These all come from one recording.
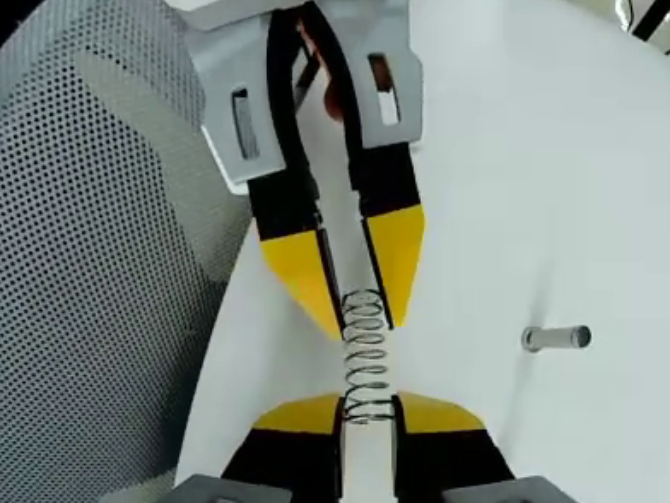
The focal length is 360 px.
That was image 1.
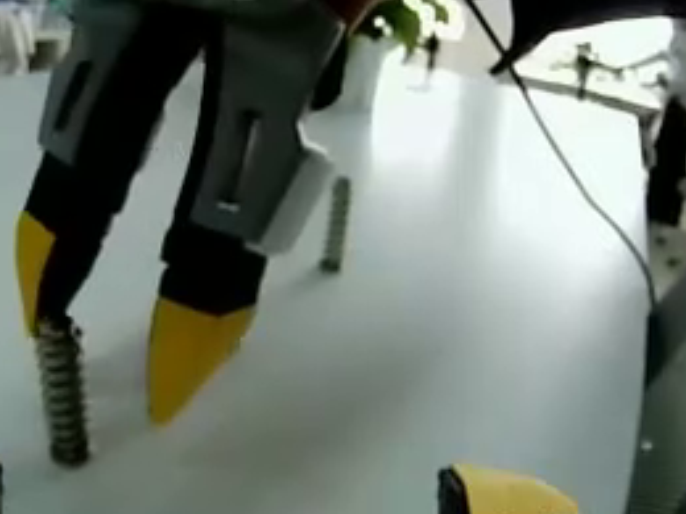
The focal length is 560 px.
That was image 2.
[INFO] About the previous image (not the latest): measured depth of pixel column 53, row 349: 145 mm
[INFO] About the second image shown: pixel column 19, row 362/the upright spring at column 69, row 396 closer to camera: the upright spring at column 69, row 396
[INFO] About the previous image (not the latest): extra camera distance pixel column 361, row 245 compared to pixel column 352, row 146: 101 mm
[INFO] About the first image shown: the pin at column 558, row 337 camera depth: 157 mm
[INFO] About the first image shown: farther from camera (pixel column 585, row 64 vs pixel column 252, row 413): pixel column 585, row 64
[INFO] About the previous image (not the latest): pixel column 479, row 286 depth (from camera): 210 mm
